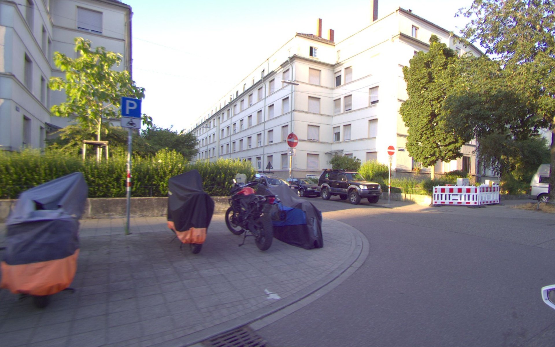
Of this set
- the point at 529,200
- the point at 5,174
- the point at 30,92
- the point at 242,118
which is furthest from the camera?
the point at 242,118

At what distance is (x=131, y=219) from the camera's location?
26.7 ft

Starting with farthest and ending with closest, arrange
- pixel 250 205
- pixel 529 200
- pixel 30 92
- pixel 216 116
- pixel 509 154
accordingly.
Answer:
pixel 216 116 > pixel 509 154 > pixel 529 200 > pixel 30 92 > pixel 250 205

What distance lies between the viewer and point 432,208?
14454 millimetres

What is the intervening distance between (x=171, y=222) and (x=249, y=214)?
61.2 inches

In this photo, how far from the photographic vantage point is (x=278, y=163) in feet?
108

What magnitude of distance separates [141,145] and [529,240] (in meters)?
15.3

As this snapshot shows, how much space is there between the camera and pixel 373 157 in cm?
2745

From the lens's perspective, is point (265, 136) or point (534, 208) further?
point (265, 136)

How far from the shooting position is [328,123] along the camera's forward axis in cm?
3247

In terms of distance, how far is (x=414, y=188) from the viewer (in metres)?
17.4

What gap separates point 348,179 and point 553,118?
35.7ft

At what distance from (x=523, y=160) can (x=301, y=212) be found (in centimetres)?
2836

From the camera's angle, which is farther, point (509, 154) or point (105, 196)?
point (509, 154)

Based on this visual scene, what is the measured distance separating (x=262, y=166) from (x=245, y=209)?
31.1m

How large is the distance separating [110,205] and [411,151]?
19701mm

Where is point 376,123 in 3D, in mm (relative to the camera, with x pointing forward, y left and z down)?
(26992, -9217, -4780)

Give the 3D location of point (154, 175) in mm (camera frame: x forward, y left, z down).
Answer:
(8919, 3915, 4)

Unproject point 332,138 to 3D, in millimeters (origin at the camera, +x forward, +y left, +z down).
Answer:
(32648, -6110, -4068)

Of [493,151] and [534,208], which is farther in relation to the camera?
[493,151]

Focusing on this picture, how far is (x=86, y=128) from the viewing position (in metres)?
12.9

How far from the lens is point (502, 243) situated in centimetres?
664

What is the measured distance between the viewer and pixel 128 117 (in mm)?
6383
